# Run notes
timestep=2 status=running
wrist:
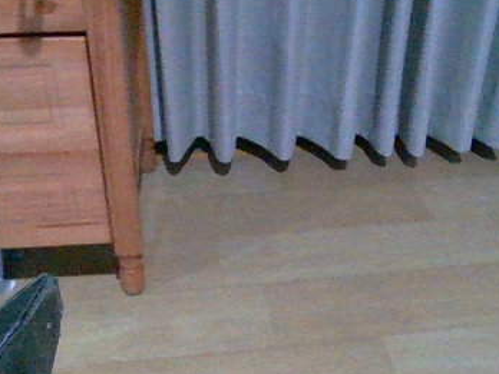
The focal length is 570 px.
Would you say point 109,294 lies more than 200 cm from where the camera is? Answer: No.
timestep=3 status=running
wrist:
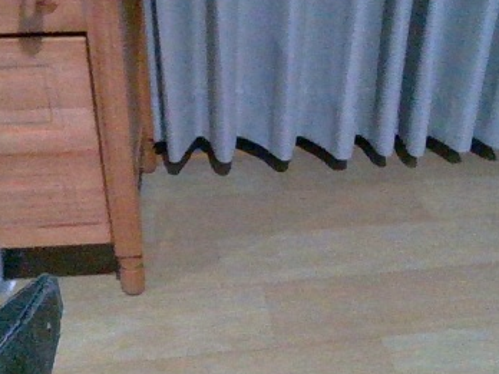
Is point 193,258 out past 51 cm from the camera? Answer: Yes.
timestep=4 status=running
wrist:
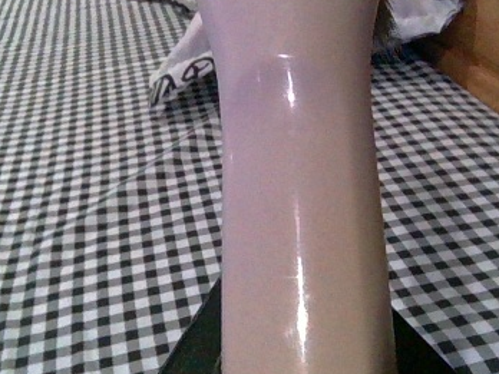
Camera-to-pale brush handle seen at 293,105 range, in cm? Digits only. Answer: 7.9
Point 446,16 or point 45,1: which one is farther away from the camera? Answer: point 45,1
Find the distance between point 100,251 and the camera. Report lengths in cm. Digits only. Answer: 54.0
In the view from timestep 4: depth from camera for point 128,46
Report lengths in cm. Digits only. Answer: 99.5
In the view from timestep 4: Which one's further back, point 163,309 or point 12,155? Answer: point 12,155
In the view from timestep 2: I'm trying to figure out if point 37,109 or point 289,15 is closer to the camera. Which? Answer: point 37,109
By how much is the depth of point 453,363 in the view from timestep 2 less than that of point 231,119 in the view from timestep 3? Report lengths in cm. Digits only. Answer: 24.6
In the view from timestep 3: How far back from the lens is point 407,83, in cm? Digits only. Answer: 107.7
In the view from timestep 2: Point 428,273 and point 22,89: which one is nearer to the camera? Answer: point 22,89
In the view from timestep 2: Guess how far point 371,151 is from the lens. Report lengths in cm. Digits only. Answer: 128.1
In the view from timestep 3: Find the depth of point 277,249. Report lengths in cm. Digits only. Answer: 99.9
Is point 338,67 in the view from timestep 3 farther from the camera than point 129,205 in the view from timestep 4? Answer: Yes.
